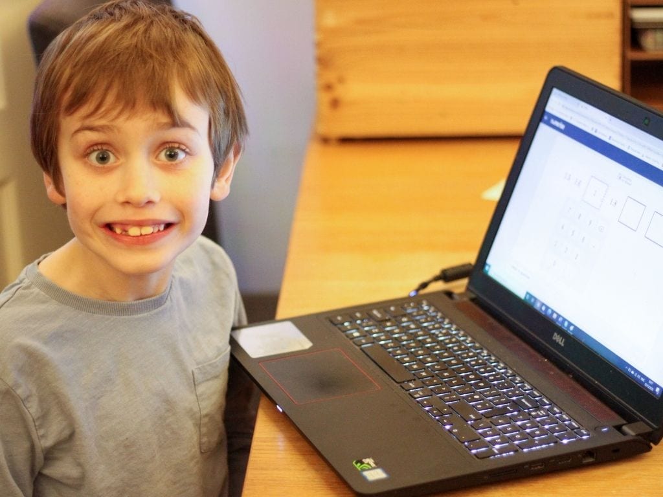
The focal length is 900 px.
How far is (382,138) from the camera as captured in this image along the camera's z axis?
5.18ft

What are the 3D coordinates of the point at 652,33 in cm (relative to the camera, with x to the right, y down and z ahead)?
(53, -35, 148)

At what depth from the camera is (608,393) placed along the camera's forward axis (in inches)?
31.7

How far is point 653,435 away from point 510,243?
0.94ft

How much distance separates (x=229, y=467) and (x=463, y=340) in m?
0.33

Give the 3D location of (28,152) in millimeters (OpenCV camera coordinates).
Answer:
(-456, -145, 1360)

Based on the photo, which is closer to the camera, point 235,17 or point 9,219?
point 9,219

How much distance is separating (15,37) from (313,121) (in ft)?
2.02

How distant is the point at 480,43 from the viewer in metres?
1.49

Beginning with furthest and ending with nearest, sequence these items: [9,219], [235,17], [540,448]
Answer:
[235,17], [9,219], [540,448]

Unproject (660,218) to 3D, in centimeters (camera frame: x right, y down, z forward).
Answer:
(29, -3, 80)

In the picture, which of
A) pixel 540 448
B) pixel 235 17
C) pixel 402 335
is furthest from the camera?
pixel 235 17

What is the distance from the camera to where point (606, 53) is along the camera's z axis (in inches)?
58.7

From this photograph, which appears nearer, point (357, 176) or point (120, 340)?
point (120, 340)

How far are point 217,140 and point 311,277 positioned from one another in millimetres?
289

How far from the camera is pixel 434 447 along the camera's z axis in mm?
728

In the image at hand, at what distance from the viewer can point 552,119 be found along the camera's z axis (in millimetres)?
954

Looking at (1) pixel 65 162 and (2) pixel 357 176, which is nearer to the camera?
(1) pixel 65 162

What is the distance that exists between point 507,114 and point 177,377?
0.86m

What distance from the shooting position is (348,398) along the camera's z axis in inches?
31.5

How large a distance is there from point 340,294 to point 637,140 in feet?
1.27

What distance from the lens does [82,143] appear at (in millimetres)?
775

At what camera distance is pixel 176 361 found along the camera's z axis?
893 mm
